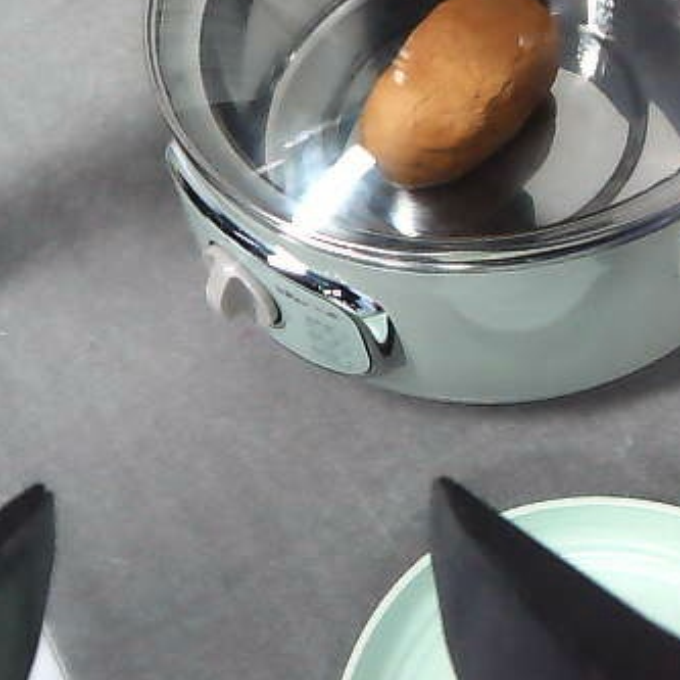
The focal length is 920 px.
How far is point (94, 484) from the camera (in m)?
0.426
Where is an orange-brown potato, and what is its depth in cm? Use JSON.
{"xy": [460, 84], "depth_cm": 35.1}
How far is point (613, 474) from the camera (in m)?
0.370
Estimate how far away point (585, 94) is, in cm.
41.3
